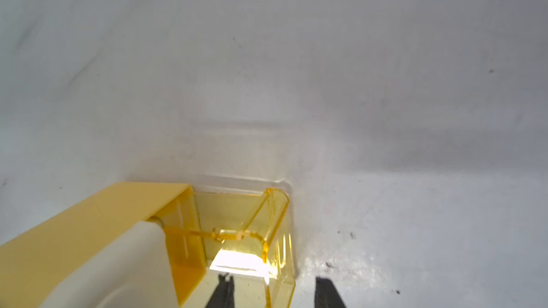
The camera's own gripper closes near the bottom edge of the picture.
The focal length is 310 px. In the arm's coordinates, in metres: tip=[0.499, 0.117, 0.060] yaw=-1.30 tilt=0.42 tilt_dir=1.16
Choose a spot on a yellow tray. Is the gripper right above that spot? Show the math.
Yellow tray: pixel (273, 216)
Spot straight below the gripper: (306, 231)
Gap right in the picture ≈ -0.014 m
Gap up in the picture ≈ 0.005 m
Picture right, in the arm's axes = (cos(yaw), sin(yaw)) = (cos(-1.30), sin(-1.30)) = (0.267, -0.964)
Picture up, in the arm's axes = (-sin(yaw), cos(yaw)) = (0.964, 0.267)
Move = gap right × picture right + gap up × picture up = -0.014 × (0.267, -0.964) + 0.005 × (0.964, 0.267) = (0.001, 0.015) m
Goal = tip + move = (0.499, 0.117) + (0.001, 0.015) = (0.500, 0.132) m
Distance to move = √(0.001² + 0.015²) = 0.015 m
Lined up (within 0.02 m)? 0.015 < 0.02, so yes
